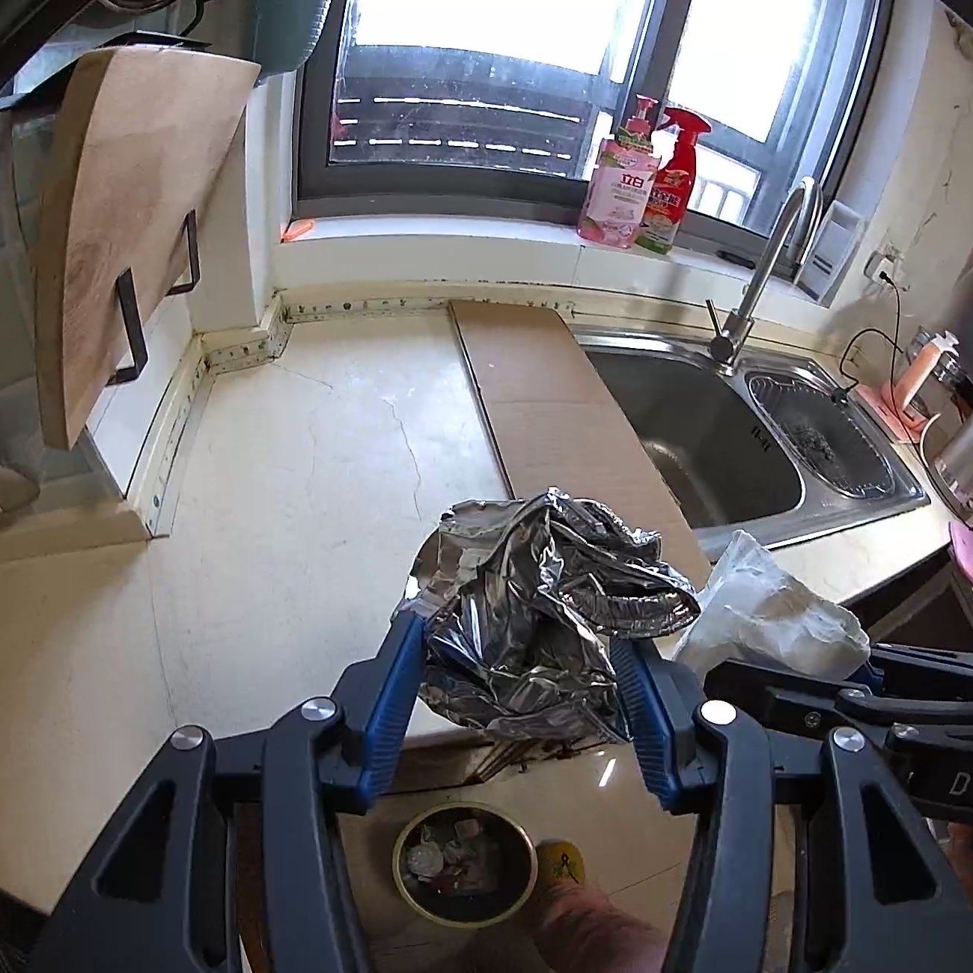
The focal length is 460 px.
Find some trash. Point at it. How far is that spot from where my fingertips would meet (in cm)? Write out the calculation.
Where the fingertips would meet: at (509, 627), depth: about 13.1 cm
Trash: at (523, 586), depth: about 10.1 cm
Ahead = object depth - fingertip depth = 10.1 - 13.1 = -3.0 cm
Right of the fingertips: about 0.3 cm
Down from the fingertips: about -1.7 cm
Total distance = sqrt(ahead^2 + right^2 + down^2) = sqrt((-3.0)^2 + 0.3^2 + (-1.7)^2) = 3.5 cm
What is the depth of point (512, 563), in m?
0.10
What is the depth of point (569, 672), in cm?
9.6
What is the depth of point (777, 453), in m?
0.59
